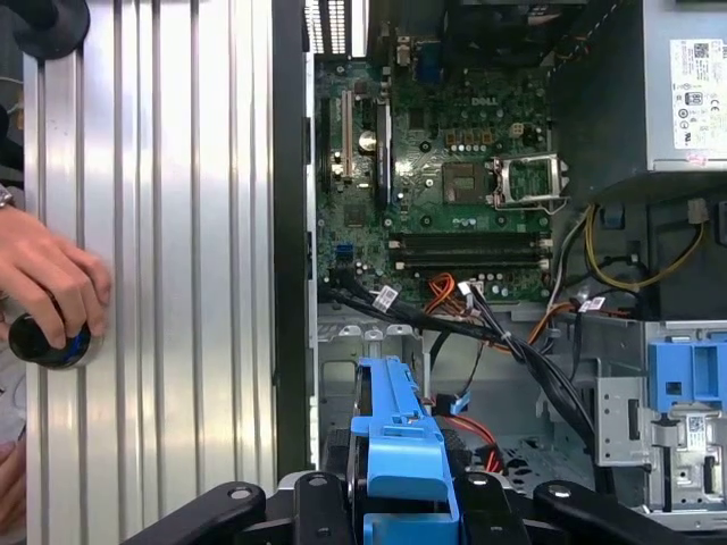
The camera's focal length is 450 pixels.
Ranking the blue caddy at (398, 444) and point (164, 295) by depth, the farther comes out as point (164, 295).
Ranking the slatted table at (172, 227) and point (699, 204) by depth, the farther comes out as the slatted table at (172, 227).
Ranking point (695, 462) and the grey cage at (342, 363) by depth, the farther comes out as the grey cage at (342, 363).
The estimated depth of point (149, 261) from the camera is 47 cm.
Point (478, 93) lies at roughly 46 cm from the camera.
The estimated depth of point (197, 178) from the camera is 47 cm.
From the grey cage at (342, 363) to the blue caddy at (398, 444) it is 36 cm.
